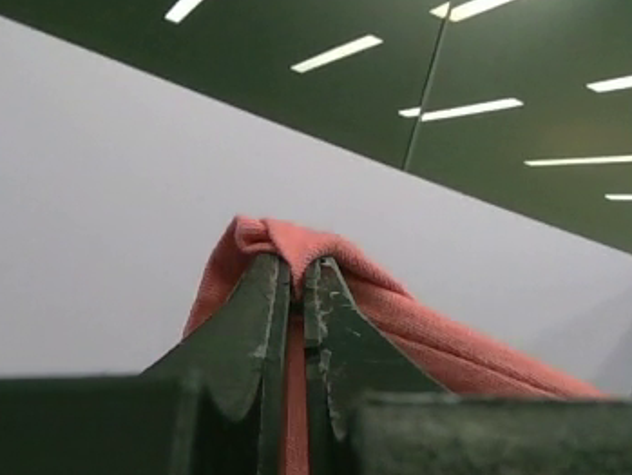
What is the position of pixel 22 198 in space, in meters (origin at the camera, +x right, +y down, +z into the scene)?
(-0.324, -0.043, 0.774)

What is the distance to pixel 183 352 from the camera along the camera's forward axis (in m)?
0.09

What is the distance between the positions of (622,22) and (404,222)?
3.228 ft

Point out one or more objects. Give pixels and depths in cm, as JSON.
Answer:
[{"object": "shirt", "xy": [270, 242], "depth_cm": 14.7}]

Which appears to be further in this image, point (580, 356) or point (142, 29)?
point (142, 29)

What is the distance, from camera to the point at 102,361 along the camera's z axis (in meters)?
0.82

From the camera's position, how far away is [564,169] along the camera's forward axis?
2111 mm

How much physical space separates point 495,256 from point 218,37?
3.175 ft

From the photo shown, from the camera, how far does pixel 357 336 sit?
9.9cm

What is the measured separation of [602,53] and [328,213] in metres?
1.10

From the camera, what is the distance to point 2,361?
0.78m

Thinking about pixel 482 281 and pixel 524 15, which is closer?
pixel 482 281

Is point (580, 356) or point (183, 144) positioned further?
point (580, 356)

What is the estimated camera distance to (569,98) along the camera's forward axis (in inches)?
72.22

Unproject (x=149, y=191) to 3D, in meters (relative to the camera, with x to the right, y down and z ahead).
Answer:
(-0.196, -0.055, 0.828)

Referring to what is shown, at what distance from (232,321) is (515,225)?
3.224ft

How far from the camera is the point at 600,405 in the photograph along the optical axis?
3.5 centimetres

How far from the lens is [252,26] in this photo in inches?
64.38
